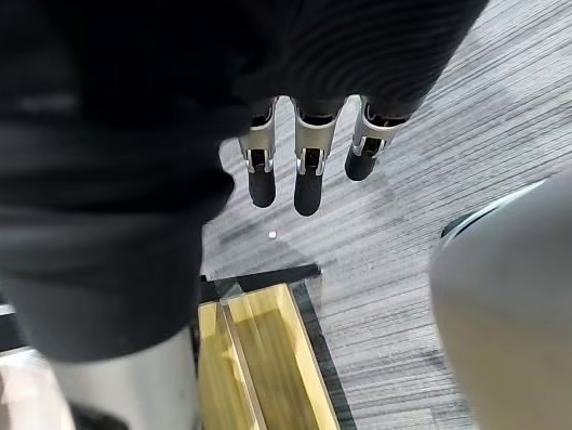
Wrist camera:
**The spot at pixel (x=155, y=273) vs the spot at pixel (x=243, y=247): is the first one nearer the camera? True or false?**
true

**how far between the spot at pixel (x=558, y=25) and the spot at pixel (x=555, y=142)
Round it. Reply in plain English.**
The distance is about 17 cm.

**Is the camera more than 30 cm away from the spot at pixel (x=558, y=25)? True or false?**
true

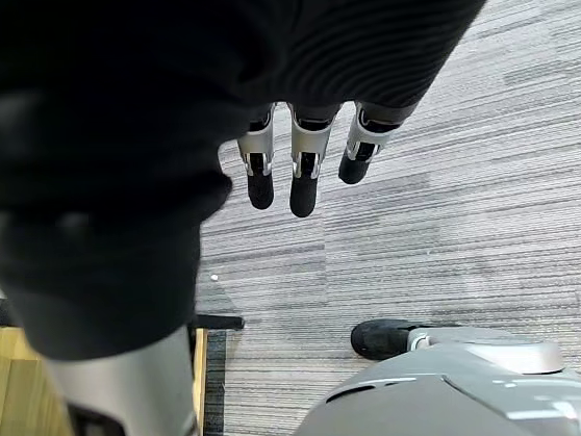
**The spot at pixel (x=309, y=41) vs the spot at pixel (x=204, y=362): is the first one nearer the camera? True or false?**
true

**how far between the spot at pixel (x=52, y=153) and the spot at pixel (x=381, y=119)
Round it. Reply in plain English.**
The distance is about 10 cm.

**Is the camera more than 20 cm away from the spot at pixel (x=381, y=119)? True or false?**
false

